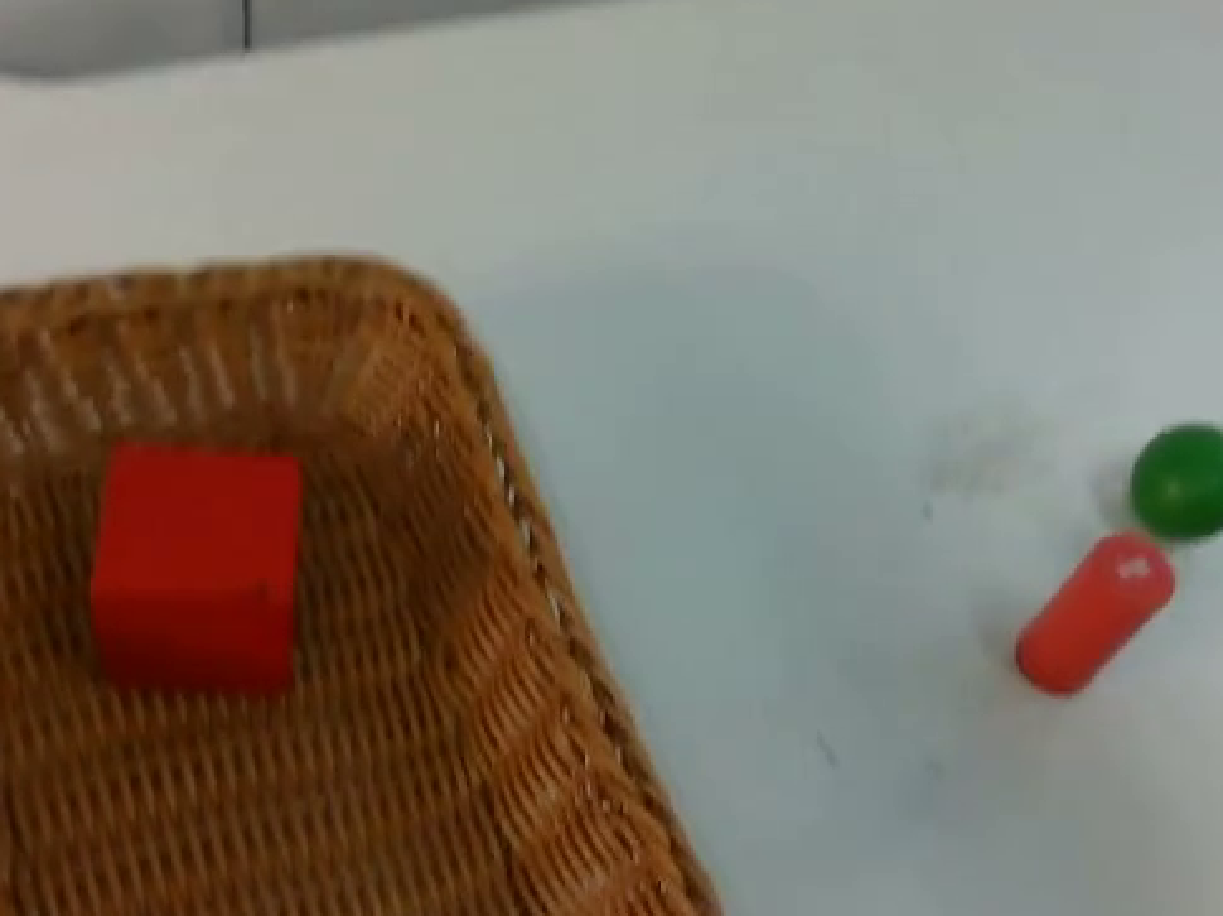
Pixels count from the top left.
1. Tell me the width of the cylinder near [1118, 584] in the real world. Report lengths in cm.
2.8
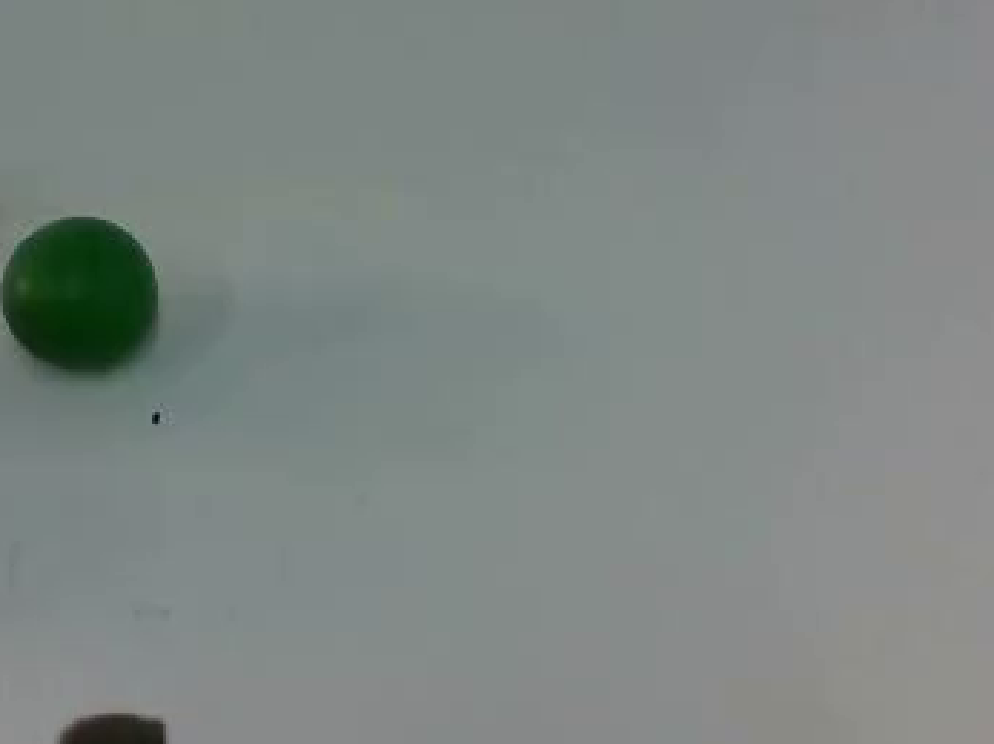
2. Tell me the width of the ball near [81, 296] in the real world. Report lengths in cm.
4.3
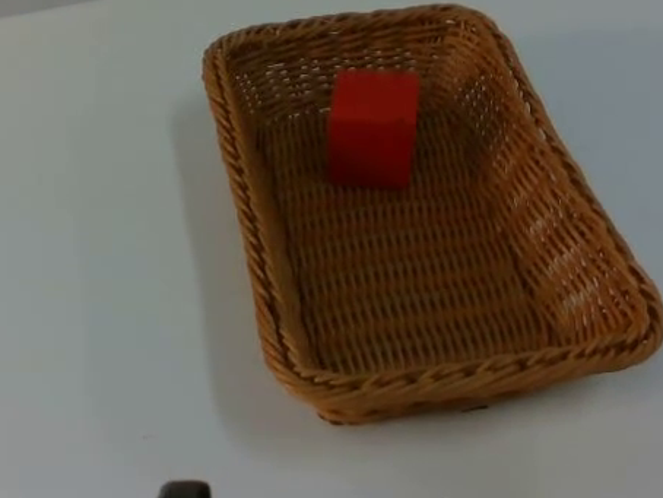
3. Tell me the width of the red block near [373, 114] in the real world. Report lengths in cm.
4.9
